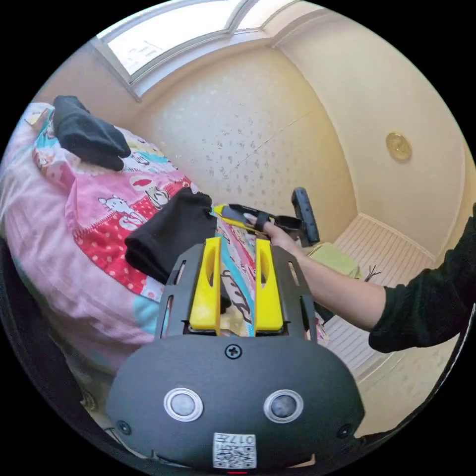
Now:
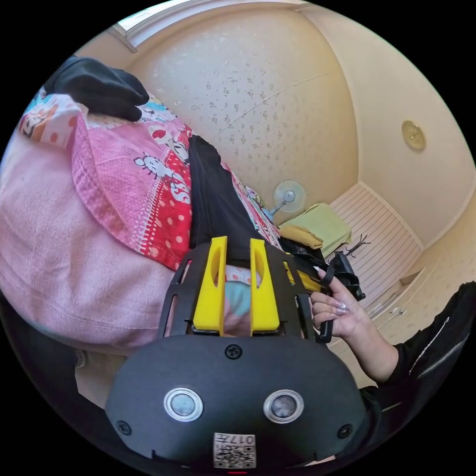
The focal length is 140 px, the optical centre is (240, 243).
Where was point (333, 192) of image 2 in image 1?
[336, 230]
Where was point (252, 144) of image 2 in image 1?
[248, 193]
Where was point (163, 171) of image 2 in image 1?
[123, 209]
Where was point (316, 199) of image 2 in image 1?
[319, 240]
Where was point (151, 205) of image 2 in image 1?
[95, 226]
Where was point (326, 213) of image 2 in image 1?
[330, 253]
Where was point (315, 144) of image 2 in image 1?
[308, 185]
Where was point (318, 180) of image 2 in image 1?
[317, 220]
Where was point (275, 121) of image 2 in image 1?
[267, 168]
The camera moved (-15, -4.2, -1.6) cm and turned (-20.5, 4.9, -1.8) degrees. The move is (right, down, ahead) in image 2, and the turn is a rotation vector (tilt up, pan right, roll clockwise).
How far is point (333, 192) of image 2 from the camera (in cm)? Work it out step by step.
In image 1: (336, 230)
Lens distortion: too large to triangulate
Depth ≈ 228.6 cm
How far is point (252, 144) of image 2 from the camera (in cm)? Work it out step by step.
In image 1: (248, 193)
Lens distortion: too large to triangulate
Depth ≈ 136.1 cm
